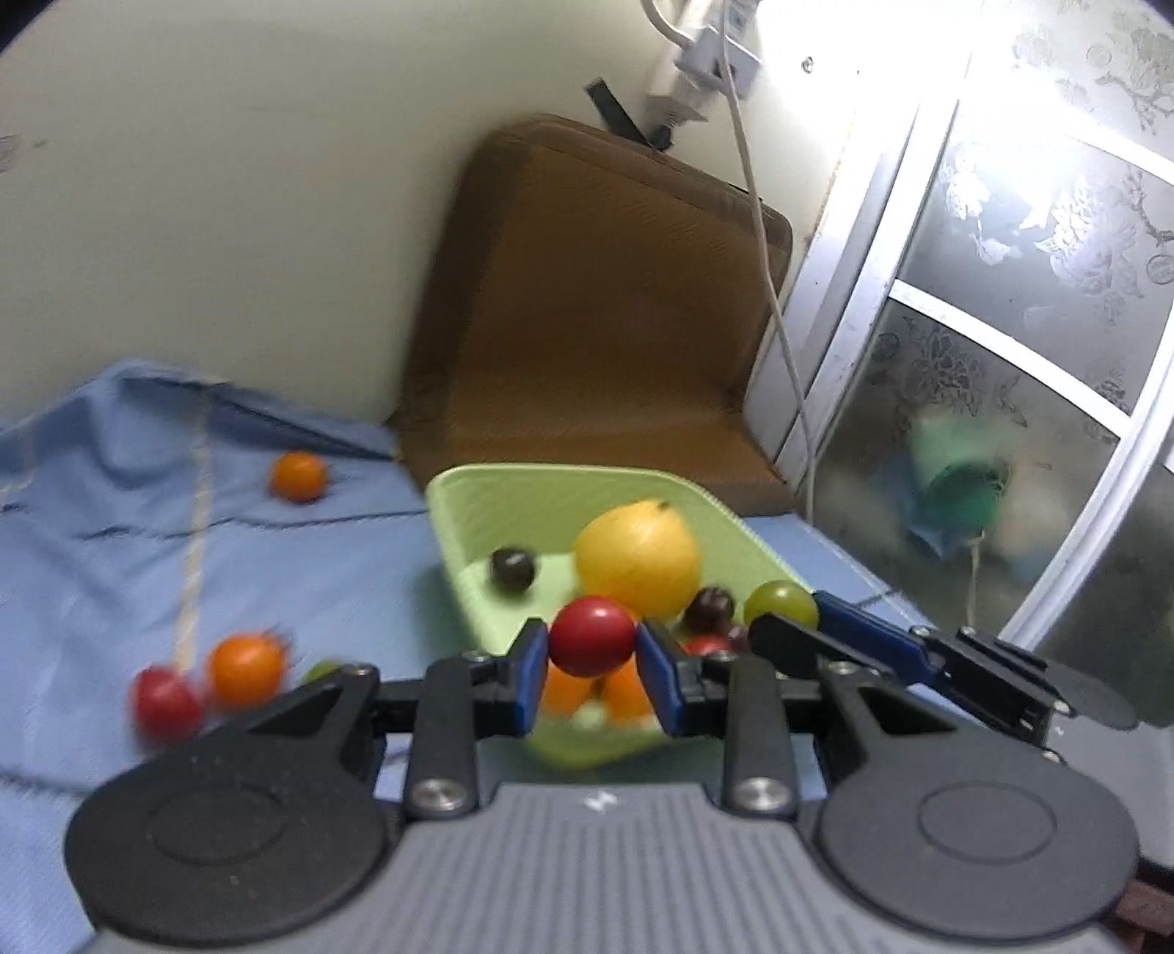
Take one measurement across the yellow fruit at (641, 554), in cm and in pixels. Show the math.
Real size ≈ 6.1 cm
Opposite edges: (582, 531), (700, 578)
Size in the image = √((700 − 582)² + (578 − 531)²) = 127 px
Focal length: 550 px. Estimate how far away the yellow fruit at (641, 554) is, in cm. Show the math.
Distance = focal length × real size / size in the image = 550 × 6.1 / 127 = 26.4 cm
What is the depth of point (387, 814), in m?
0.054
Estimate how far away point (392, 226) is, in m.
0.319
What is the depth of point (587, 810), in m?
0.057
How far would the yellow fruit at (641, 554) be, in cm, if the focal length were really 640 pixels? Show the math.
Distance = focal length × real size / size in the image = 640 × 6.1 / 127 = 30.7 cm
